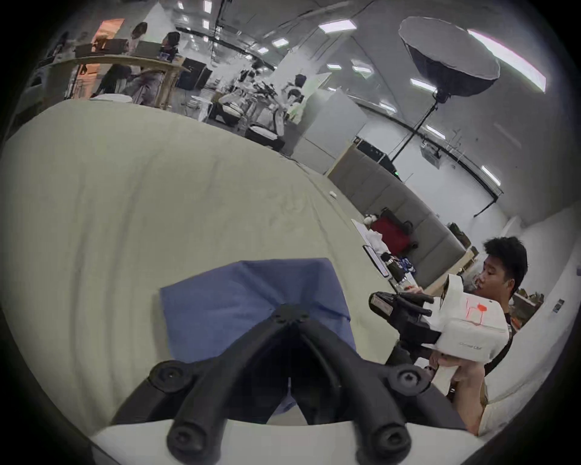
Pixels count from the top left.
[INFO] farther from viewpoint the surface at (415, 158) vs the surface at (225, 106): the surface at (415, 158)
[INFO] lens-to-surface at (244, 174) distance: 0.51 m
[INFO] the surface at (334, 104) camera distance: 2.52 m
[INFO] viewer distance to the surface at (222, 101): 2.57 m
[INFO] more distant of the surface at (346, 85) / the surface at (366, 234): the surface at (346, 85)
[INFO] Distance (the surface at (225, 106), the surface at (415, 158)): 7.04 m
